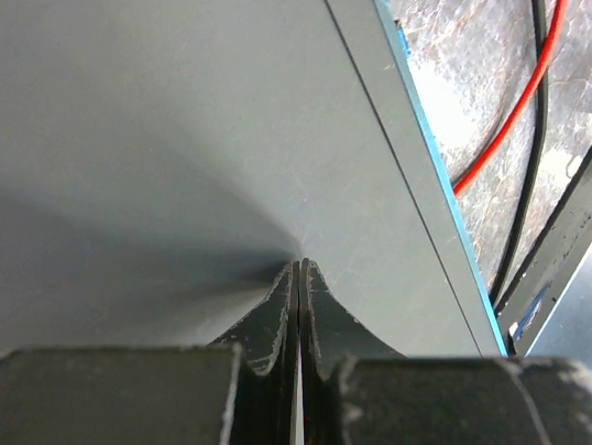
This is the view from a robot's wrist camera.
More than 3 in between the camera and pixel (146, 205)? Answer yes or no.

Yes

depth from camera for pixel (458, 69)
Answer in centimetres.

The camera is separated from pixel (458, 69) by 24.6 cm.

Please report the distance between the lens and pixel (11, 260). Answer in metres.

In camera coordinates, pixel (11, 260) has a depth of 0.102 m.

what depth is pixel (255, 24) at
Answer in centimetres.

The range from the camera to pixel (255, 24) is 11.1 cm.

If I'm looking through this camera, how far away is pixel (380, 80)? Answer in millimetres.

From the lens, pixel (380, 80) is about 143 mm away.

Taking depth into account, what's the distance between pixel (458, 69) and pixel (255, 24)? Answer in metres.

distance from pixel (458, 69) to pixel (255, 24) is roughly 0.175 m

